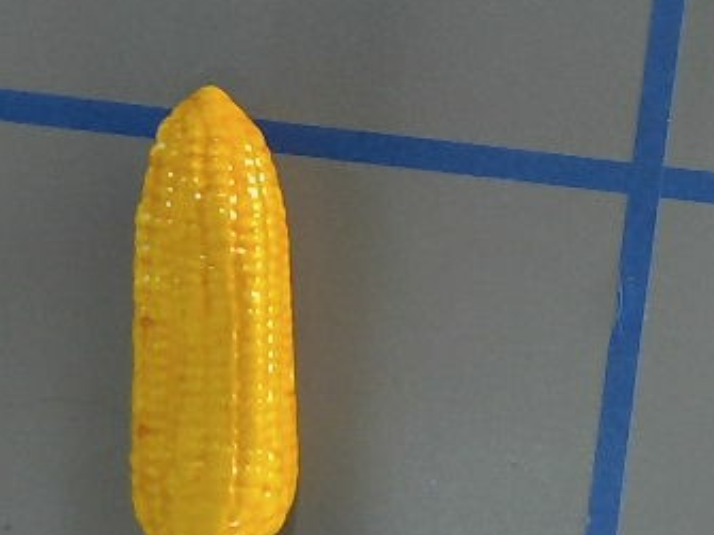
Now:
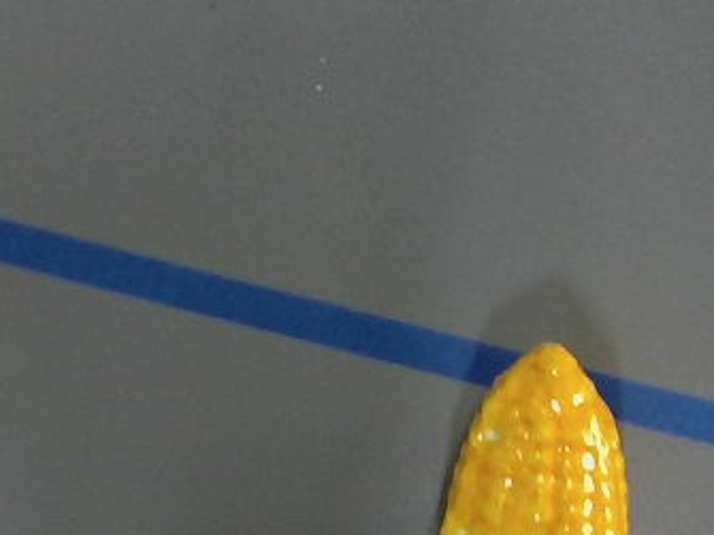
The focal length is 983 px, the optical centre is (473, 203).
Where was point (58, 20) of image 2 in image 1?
out of view
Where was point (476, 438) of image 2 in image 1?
[155, 151]
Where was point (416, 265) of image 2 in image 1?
[121, 58]
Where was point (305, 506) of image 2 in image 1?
[66, 250]
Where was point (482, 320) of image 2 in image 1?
[176, 92]
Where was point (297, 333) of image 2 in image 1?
[41, 120]
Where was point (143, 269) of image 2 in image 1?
out of view
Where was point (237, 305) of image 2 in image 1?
out of view
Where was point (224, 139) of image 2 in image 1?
out of view
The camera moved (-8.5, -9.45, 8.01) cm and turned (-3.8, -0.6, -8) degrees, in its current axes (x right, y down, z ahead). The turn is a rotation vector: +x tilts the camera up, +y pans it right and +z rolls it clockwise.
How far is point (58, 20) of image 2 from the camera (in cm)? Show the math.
Match in image 1: out of view, so can't triangulate
Estimated depth ≈ 21.8 cm
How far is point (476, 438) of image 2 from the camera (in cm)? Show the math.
Match in image 1: (155, 151)
Lens distortion: small
Corrected for the turn = (155, 151) rotated by (3.8, 0.6, 8) degrees = (179, 42)
Shift in y = 42 − 438 = -396 px
Pixels from centre = 42 − 203 = -161 px
Depth = (focal length × move down − pixels from centre × move ahead) / shift = (983 × (-9.45) − (-161) × 8.01) / (-396) = (-9289.35 − (-1289.61)) / (-396) = -7999.74 / (-396) = 20.2 cm
